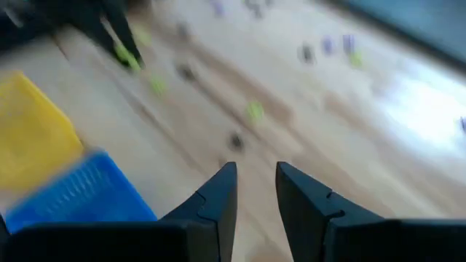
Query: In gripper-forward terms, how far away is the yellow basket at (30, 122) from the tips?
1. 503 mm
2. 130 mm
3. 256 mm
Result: 3
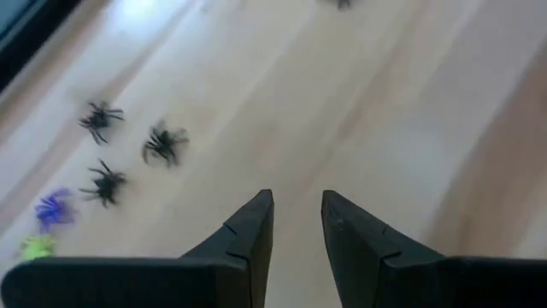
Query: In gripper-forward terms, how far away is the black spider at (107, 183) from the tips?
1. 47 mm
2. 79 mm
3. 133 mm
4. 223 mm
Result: 2
